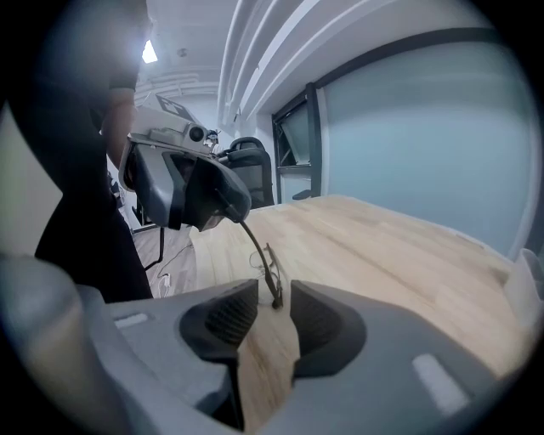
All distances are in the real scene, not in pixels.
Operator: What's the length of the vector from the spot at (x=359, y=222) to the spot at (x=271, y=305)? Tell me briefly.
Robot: Looks like 369 mm.
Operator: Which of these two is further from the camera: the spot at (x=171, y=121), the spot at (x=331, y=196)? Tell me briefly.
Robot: Farther: the spot at (x=331, y=196)
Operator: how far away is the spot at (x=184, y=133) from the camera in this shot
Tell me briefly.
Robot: 116 mm.
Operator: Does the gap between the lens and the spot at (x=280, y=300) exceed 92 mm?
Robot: yes
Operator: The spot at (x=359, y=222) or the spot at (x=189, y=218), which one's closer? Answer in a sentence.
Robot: The spot at (x=189, y=218) is in front.
